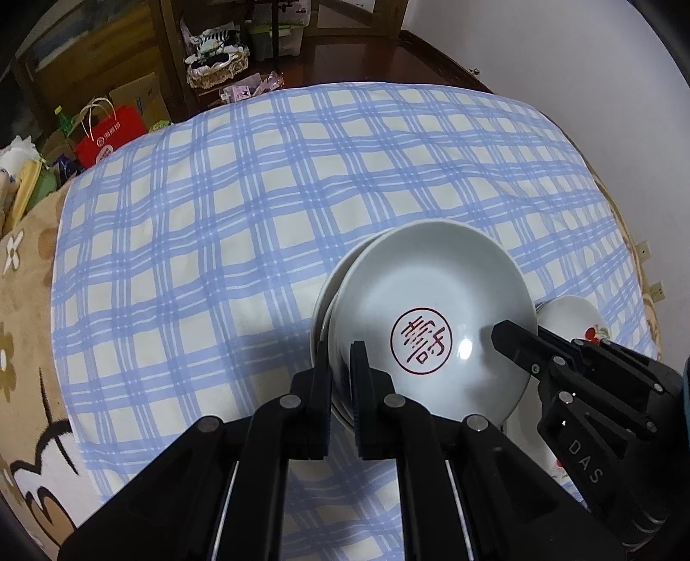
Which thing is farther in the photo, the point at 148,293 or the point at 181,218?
the point at 181,218

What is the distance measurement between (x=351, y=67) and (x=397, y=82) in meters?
0.262

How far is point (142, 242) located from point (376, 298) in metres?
0.223

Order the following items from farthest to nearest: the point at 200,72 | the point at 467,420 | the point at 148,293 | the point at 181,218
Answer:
the point at 200,72 > the point at 181,218 > the point at 148,293 > the point at 467,420

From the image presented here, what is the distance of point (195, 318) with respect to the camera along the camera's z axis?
0.183 metres

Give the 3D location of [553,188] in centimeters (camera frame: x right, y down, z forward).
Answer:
(30.5, -13.3, 27.2)

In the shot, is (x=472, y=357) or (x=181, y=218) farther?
(x=181, y=218)

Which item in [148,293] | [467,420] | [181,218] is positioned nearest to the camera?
[467,420]

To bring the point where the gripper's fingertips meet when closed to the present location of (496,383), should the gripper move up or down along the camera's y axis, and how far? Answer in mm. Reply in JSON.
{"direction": "down", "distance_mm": 28}

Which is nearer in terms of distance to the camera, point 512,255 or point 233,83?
point 512,255

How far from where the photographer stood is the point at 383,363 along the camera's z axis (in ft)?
0.481

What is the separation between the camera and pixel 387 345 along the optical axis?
0.488ft

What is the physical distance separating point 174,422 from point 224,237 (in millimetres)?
158

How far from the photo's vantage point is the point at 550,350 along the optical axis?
98mm

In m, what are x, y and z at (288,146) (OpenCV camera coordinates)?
(-0.053, -0.135, 0.240)

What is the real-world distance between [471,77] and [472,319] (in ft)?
5.681

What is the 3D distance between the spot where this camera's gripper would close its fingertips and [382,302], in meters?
0.036

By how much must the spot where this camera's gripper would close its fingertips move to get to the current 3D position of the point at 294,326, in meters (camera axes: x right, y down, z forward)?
(-0.033, -0.002, 0.057)

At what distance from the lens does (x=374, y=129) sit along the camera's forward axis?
0.262 metres

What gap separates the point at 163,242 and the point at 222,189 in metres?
0.074

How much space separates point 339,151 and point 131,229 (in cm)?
22.7

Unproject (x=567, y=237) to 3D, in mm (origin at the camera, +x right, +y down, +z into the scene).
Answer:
(281, -54, 238)

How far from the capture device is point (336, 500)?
0.480 feet

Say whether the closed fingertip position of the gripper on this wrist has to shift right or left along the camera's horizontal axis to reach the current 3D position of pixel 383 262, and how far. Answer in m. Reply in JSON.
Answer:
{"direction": "right", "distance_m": 0.021}

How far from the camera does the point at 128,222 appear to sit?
0.666 feet

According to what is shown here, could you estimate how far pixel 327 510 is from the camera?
144 millimetres

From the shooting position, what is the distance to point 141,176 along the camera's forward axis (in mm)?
216
